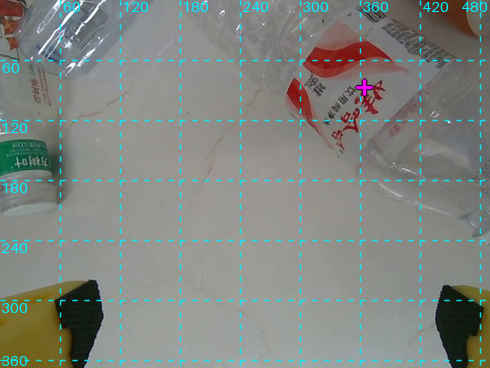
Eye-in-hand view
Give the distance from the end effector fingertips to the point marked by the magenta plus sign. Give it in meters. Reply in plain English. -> It's 0.089 meters.
